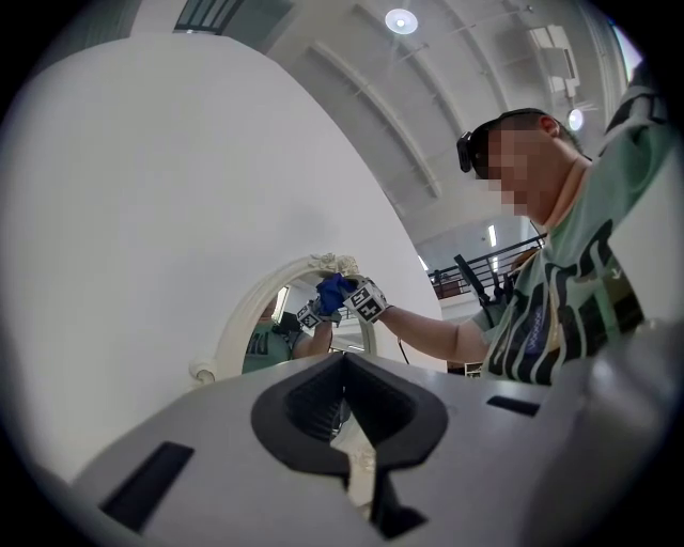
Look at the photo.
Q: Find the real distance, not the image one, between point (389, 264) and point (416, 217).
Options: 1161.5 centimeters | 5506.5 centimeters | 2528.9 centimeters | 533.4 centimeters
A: 533.4 centimeters
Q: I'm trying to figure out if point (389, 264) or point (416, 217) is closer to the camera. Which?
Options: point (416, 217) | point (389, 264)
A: point (389, 264)
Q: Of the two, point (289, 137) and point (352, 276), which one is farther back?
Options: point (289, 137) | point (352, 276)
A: point (289, 137)
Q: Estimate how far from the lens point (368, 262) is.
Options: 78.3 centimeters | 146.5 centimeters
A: 78.3 centimeters
